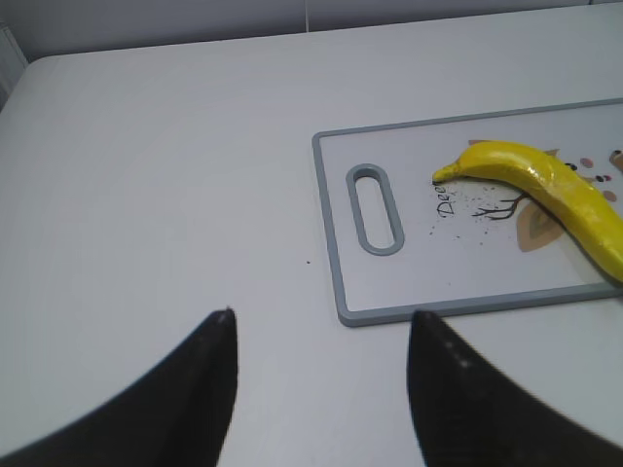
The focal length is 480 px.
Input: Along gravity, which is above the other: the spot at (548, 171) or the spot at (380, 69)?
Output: the spot at (548, 171)
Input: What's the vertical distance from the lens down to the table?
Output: approximately 34.3 centimeters
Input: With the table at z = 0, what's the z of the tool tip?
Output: approximately 23.0 centimeters
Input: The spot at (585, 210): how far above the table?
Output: approximately 3.0 centimeters
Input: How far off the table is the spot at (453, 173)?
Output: approximately 1.5 centimeters
